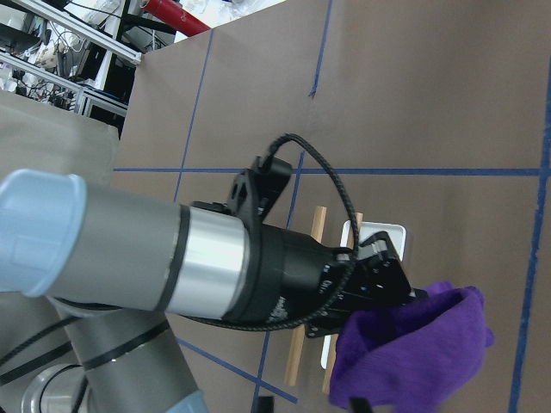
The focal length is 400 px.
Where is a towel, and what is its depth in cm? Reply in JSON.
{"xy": [413, 356], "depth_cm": 33.1}
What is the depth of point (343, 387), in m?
0.348
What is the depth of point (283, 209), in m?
0.786
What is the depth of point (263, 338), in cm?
75.0
